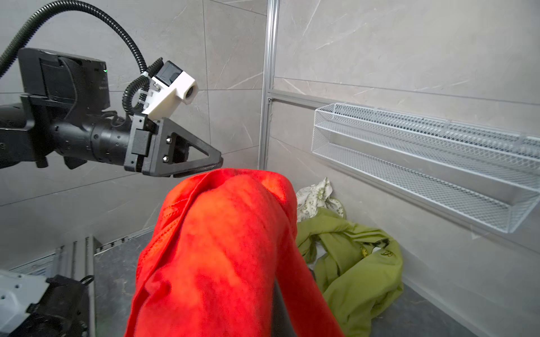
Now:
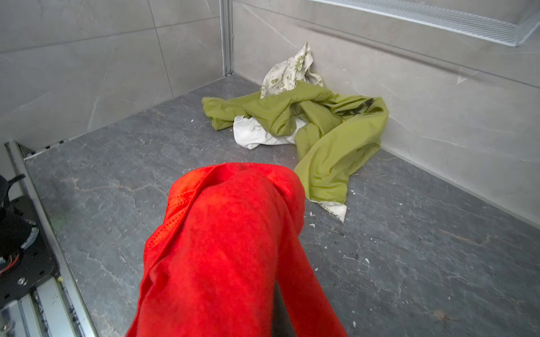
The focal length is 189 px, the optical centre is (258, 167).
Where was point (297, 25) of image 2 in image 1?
[319, 162]
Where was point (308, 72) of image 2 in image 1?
[328, 199]
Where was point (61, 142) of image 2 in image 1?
[122, 241]
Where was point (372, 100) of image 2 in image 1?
[388, 240]
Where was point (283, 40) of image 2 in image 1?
[308, 169]
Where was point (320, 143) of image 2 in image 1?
[337, 285]
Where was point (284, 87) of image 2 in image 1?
[307, 210]
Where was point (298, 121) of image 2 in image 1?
[318, 248]
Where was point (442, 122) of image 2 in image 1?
[469, 273]
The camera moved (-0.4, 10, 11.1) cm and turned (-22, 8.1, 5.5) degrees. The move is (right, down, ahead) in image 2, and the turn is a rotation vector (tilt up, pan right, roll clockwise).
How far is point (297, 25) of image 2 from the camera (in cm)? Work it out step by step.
Match in image 1: (319, 162)
Lens distortion: small, but non-square pixels can throw off triangulation
Depth ≈ 59.8 cm
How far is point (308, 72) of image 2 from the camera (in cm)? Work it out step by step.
Match in image 1: (328, 199)
Lens distortion: small, but non-square pixels can throw off triangulation
Depth ≈ 59.8 cm
